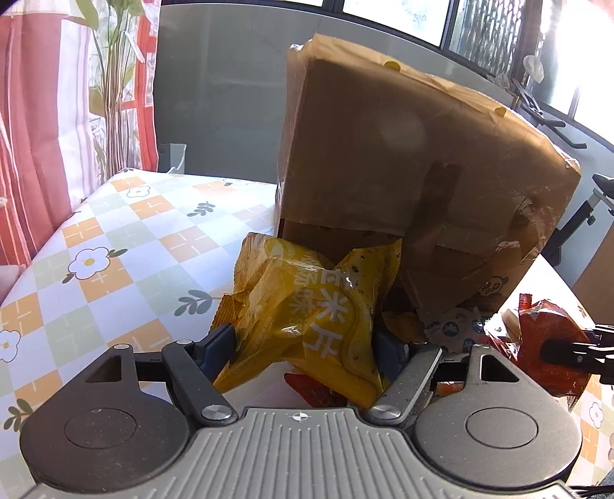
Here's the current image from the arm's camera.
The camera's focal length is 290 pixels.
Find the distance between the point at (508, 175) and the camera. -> 7.2 inches
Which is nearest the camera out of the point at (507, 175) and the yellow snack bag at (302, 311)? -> the yellow snack bag at (302, 311)
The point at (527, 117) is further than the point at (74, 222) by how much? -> 34.7 inches
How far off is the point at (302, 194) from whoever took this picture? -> 7.9 inches
